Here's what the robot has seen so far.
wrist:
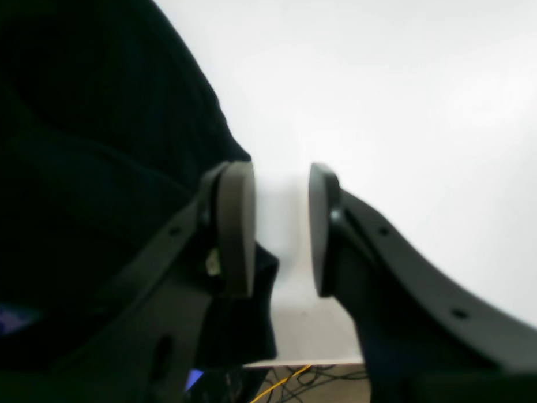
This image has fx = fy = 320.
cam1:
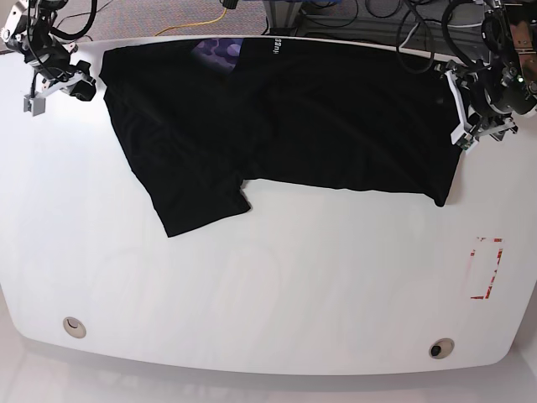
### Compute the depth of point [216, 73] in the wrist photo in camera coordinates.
Roughly 16.1 cm from the viewpoint.

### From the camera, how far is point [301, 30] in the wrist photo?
Maybe 14.4 cm.

